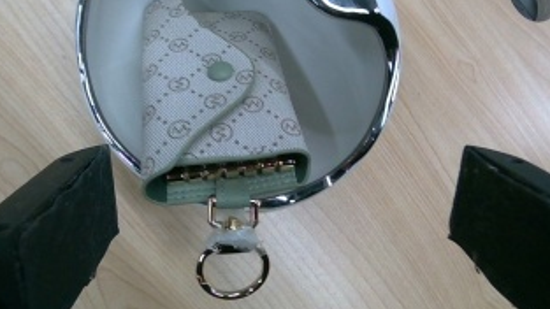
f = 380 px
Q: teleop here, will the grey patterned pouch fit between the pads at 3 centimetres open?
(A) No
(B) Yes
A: (A)
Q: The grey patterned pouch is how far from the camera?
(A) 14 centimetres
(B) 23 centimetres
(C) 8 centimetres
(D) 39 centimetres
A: (A)
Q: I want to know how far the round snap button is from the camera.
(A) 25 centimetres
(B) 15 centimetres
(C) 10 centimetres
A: (B)
